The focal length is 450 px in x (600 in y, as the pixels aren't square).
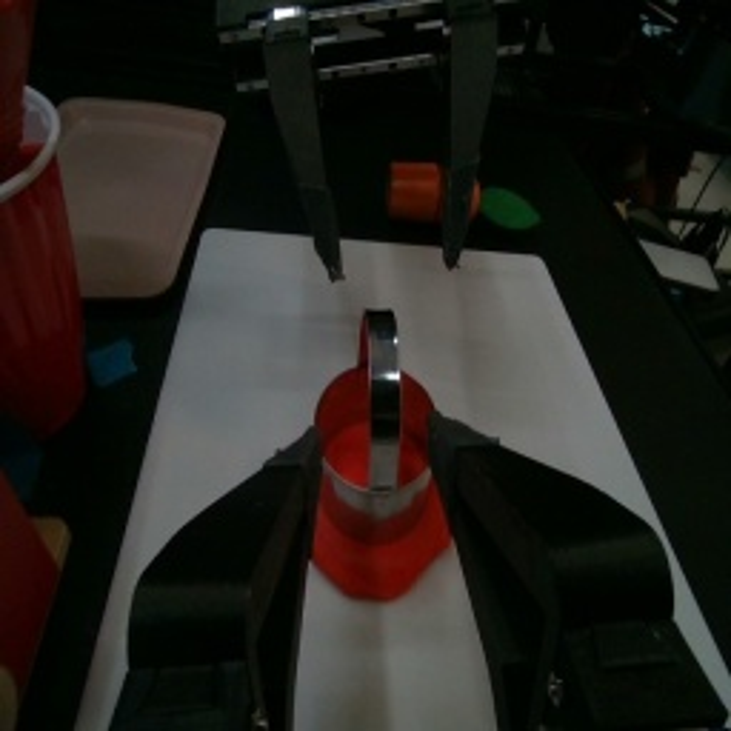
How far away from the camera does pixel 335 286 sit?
309 millimetres

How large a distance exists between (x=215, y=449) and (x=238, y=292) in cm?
9.7

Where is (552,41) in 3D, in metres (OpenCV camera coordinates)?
(0.255, -0.343, 0.611)

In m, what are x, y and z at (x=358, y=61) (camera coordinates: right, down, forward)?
(-0.004, -0.104, 0.198)

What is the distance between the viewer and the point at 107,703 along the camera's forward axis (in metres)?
0.160

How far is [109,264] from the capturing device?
293 mm

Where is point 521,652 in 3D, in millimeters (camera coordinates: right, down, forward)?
(35, 49, 102)

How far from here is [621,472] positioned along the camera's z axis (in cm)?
25.0

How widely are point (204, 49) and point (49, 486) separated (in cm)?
45.4

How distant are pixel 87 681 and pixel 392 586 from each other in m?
0.120

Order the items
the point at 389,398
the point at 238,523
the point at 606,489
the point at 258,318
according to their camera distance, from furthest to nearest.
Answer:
the point at 258,318, the point at 606,489, the point at 389,398, the point at 238,523

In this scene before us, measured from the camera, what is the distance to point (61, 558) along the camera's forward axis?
18.4 centimetres

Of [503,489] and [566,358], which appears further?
[566,358]

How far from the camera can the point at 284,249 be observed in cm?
32.5

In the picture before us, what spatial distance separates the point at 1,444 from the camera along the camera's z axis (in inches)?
8.16

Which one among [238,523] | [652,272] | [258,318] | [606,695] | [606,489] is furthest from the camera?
[652,272]

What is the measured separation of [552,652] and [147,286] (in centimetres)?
27.7

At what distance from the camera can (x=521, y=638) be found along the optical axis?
0.104 metres

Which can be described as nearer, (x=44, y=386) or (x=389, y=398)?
(x=389, y=398)

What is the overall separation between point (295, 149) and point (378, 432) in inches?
4.15

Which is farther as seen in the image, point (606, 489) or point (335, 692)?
point (606, 489)

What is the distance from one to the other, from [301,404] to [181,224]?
15.7cm

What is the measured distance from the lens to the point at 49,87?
425mm
